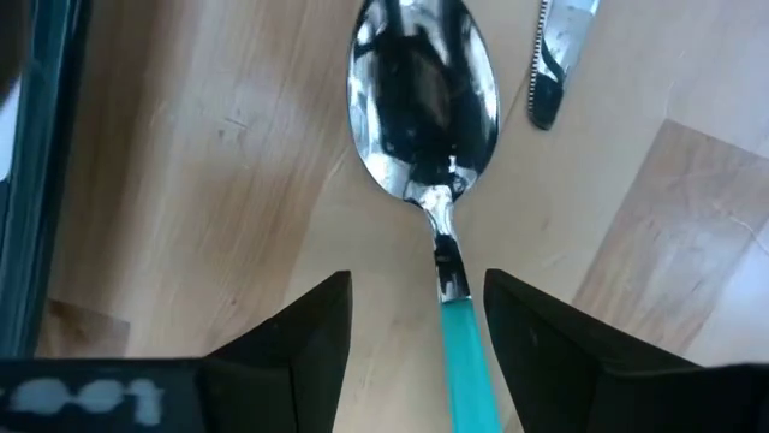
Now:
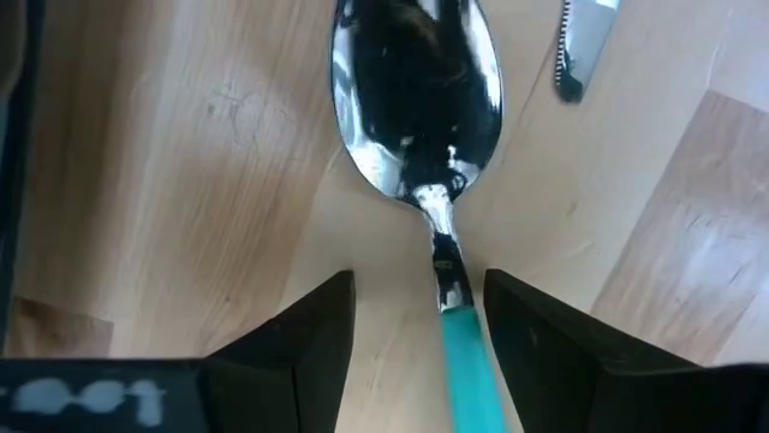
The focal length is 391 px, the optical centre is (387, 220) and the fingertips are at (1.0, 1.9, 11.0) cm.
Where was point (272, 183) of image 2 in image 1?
[277, 195]
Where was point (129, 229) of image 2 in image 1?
[147, 236]
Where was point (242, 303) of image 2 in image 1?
[247, 305]
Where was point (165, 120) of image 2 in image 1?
[182, 141]
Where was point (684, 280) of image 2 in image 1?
[649, 290]
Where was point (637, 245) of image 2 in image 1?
[606, 257]
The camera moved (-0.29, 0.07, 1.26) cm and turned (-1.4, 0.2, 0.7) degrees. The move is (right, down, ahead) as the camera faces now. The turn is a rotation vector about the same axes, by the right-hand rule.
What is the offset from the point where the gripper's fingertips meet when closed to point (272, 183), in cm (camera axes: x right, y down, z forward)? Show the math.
In image 1: (277, 195)
Lens distortion: small
Without the rotation = (277, 195) rotated by (1.4, -0.2, -0.7) degrees = (275, 187)
Disparity in y = 187 - 183 = 4 px, too small to triangulate
Depth by eye ~ 10.8 cm
Right of the camera = (x - centre x) * depth / focal length = (272 - 387) * 10.8 / 391 = -3.2 cm
Down from the camera = (y - centre y) * depth / focal length = (183 - 220) * 10.8 / 391 = -1.0 cm
Offset = (right, down, depth) - fingertips = (-3.2, -1.0, 10.8) - (1.0, 1.9, 11.0) = (-4.2, -2.9, -0.2) cm
Between the fingers? no
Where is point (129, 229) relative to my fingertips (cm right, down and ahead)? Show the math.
In image 1: (147, 236)
Lens distortion: small, but the parallax is too slight for a reliable depth
Depth by eye ~ 10.9 cm
Right of the camera = (x - centre x) * depth / focal length = (129 - 387) * 10.9 / 391 = -7.2 cm
Down from the camera = (y - centre y) * depth / focal length = (229 - 220) * 10.9 / 391 = 0.3 cm
Offset = (right, down, depth) - fingertips = (-7.2, 0.3, 10.9) - (1.0, 1.9, 11.0) = (-8.2, -1.6, -0.1) cm
Between the fingers? no
